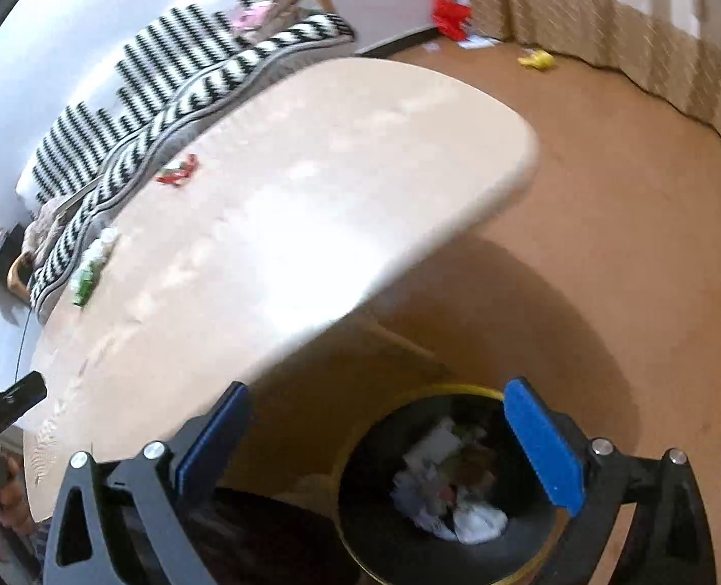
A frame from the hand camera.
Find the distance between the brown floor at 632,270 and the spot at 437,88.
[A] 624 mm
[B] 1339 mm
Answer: [A]
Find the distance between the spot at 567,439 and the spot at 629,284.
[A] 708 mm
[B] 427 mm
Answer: [A]
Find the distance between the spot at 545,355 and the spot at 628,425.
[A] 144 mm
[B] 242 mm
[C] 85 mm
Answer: [B]
